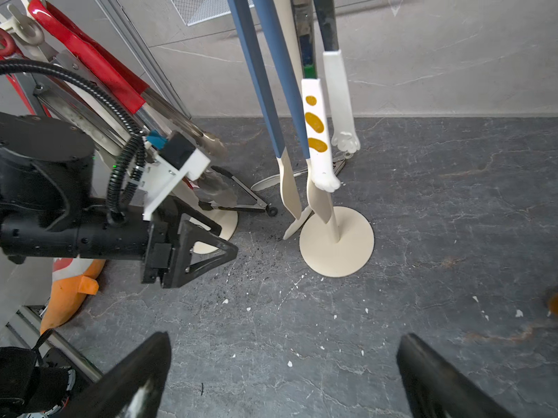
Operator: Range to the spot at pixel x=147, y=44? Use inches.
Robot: 29.6in.
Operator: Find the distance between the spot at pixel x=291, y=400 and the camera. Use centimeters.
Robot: 33.9cm.
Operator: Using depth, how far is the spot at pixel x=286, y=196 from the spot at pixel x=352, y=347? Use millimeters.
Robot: 248mm.
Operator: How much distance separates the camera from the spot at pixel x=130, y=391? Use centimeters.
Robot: 6.6cm.
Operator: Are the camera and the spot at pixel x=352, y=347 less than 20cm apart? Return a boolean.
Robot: False
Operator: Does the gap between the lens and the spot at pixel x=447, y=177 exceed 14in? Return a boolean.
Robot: True
